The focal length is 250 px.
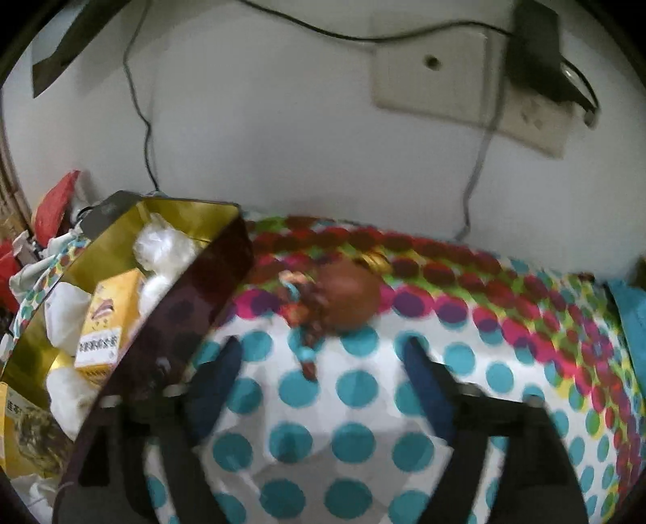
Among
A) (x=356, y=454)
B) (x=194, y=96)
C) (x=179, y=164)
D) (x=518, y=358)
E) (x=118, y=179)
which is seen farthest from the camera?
(x=118, y=179)

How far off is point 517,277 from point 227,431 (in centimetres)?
30.0

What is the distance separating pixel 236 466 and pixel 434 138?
0.919 ft

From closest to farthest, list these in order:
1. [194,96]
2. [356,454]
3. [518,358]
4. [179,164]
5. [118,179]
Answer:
1. [356,454]
2. [518,358]
3. [194,96]
4. [179,164]
5. [118,179]

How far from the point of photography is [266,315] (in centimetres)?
19.8

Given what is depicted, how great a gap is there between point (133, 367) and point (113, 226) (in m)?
0.185

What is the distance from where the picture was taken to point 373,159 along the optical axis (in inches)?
7.97

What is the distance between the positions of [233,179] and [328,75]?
162mm

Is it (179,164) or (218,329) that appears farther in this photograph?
(179,164)

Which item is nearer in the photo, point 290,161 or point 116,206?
point 290,161

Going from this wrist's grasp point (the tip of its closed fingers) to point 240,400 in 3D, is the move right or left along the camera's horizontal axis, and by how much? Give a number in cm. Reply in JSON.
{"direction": "left", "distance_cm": 5.7}

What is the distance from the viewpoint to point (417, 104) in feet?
0.496

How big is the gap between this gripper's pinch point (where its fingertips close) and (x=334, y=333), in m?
0.055

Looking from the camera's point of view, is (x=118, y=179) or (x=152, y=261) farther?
(x=118, y=179)

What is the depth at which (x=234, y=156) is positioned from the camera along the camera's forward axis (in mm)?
240

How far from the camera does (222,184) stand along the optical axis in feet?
0.899

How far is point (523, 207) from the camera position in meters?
0.174

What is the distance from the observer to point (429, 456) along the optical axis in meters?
0.112

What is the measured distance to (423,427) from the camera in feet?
0.417

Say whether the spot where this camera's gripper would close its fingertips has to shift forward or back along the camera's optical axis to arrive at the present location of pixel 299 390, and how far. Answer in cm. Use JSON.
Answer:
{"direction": "forward", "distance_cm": 2.4}

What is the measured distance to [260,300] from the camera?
208mm

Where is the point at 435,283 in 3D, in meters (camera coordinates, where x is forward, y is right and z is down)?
(0.210, 0.103, 0.009)

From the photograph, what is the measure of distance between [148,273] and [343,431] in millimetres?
253

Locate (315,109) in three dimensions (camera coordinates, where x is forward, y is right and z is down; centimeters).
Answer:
(18.3, -0.5, -14.3)

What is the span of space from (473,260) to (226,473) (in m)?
0.287

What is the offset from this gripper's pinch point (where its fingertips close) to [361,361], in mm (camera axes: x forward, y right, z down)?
(36, 27, 26)

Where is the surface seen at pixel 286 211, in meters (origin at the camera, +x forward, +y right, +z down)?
(0.274, -0.040, -0.071)
